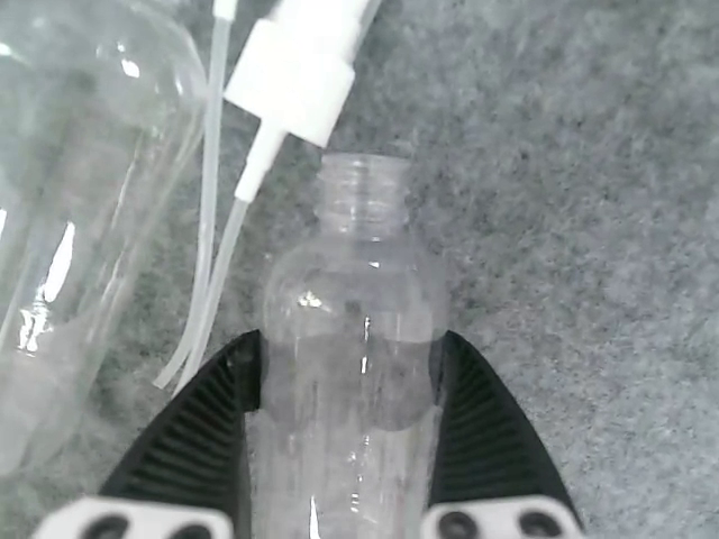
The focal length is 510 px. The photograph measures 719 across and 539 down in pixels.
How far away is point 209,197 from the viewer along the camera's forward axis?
0.12 m

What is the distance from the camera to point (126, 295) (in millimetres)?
129

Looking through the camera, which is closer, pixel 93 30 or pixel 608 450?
pixel 93 30

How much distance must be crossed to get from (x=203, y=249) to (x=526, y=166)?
0.270 ft

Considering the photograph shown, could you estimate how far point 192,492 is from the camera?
0.08 meters

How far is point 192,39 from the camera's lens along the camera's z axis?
110 millimetres

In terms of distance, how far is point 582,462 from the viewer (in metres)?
0.16

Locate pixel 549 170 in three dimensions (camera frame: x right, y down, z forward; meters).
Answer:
(0.045, -0.025, 0.126)

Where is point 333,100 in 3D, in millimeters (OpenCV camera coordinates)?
(-7, -34, 103)

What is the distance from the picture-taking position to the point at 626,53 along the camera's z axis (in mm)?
118

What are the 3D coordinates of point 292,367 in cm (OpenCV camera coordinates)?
(-1.9, 2.4, 12.7)

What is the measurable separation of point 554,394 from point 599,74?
8.7cm

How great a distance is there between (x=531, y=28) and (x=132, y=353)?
0.416ft

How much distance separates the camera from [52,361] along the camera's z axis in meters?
0.13

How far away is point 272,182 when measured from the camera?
12.2cm

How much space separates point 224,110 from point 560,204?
0.09 metres

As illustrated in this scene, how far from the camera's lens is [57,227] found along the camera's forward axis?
12.1 centimetres

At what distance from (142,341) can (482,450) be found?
92mm

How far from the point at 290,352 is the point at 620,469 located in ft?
0.37
